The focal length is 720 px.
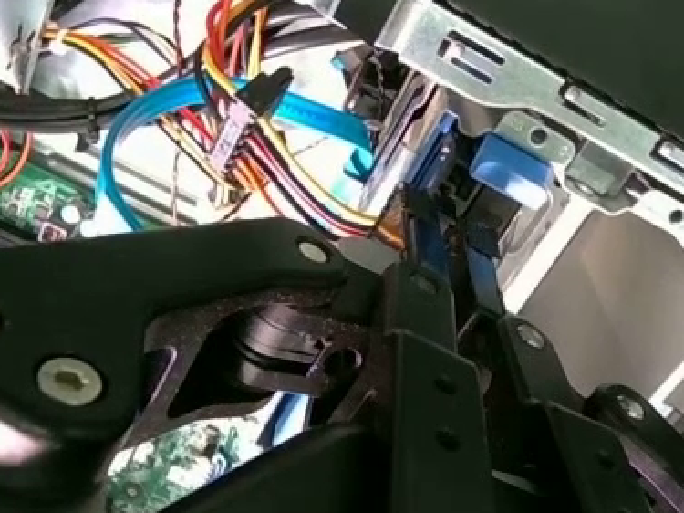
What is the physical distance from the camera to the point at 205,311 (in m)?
0.093

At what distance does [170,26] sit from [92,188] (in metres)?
0.082

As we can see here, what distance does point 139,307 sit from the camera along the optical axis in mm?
83

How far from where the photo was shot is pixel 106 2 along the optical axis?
0.296 meters

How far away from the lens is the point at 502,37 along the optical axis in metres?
0.133

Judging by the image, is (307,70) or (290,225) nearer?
(290,225)

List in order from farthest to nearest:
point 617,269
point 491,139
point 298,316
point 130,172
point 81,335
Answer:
point 130,172 > point 617,269 > point 491,139 > point 298,316 > point 81,335

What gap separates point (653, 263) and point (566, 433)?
0.515 ft

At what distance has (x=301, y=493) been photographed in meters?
0.076

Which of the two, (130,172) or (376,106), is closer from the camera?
(376,106)

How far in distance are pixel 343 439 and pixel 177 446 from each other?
31.9cm

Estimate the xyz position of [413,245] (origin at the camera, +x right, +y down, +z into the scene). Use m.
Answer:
(0.014, -0.002, 0.139)

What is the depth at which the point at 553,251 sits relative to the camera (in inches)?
6.52

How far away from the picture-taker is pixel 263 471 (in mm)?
77

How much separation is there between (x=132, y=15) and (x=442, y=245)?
20.8 centimetres

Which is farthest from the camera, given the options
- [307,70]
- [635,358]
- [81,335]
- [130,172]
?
[130,172]

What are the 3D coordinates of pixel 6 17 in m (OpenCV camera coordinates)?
(-0.112, -0.080, 0.252)

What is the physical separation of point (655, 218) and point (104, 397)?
12.8cm

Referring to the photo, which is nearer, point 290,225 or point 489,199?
point 290,225

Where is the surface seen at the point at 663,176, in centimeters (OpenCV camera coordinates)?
(6.4, -1.6, 14.1)

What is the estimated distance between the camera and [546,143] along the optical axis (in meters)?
0.151

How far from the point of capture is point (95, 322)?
7.8cm

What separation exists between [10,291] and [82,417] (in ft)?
0.061
